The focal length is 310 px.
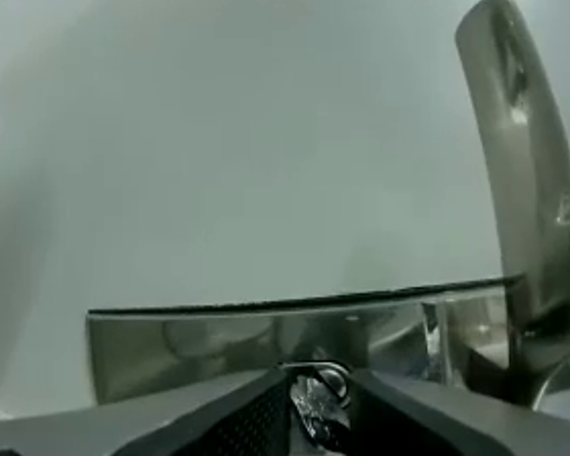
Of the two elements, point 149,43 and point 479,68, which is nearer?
point 479,68

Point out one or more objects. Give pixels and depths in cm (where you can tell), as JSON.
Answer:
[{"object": "handle", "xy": [530, 194], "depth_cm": 6.5}, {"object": "steel lock plate", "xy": [196, 340], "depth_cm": 14.0}, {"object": "small silver key", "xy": [316, 410]}]

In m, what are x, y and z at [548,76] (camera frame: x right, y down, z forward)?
(0.141, -0.084, 0.123)

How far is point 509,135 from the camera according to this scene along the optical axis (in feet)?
0.23

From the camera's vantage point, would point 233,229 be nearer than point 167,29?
Yes

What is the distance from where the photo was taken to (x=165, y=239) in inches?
6.24

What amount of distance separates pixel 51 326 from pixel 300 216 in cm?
17.2

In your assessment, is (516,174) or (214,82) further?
(214,82)

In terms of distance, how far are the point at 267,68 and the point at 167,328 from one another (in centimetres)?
14.7

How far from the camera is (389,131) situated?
0.14m

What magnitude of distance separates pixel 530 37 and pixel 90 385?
32.4 cm

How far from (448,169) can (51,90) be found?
0.28 m

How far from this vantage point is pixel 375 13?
15.2 centimetres

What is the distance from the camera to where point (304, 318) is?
0.423 ft

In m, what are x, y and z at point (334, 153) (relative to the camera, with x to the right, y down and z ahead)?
(0.024, -0.036, 0.144)

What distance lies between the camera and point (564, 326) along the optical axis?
5.6cm

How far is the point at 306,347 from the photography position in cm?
12.5

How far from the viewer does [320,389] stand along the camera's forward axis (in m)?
0.13
